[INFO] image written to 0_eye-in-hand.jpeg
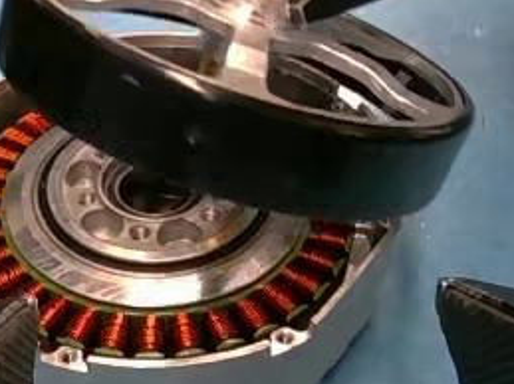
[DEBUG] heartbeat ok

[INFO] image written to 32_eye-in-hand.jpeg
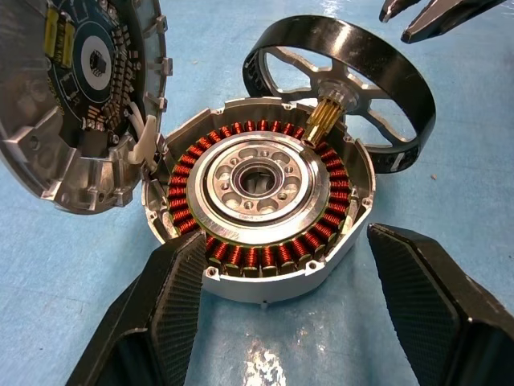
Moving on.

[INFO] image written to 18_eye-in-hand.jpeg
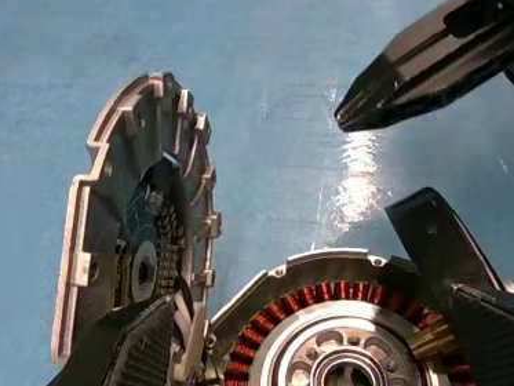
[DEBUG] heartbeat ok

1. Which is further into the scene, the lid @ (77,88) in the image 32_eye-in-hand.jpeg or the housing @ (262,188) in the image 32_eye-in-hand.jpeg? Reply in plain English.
Farther: the housing
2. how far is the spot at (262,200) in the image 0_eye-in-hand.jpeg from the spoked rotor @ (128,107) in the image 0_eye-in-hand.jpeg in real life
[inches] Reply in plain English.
roughly 0.9 inches
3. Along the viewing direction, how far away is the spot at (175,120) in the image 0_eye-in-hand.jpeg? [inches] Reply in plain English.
About 3.8 inches from the camera.
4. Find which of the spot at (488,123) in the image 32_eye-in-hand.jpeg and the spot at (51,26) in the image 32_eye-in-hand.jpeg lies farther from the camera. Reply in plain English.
The spot at (488,123) in the image 32_eye-in-hand.jpeg lies farther out.
